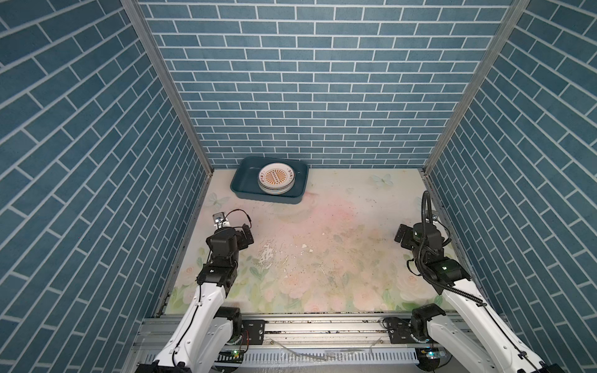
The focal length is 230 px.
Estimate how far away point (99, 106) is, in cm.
62.0
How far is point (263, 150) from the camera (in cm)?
120.4
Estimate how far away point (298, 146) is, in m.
1.18
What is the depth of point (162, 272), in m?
0.89
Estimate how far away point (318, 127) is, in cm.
108.3
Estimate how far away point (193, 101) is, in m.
0.99
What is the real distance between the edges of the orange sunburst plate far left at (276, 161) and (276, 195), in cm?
20.1
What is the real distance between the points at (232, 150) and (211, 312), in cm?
85.2
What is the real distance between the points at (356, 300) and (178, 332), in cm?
57.4
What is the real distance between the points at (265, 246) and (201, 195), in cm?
50.2
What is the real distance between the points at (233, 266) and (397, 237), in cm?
52.3
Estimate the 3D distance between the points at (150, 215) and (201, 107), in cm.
50.5
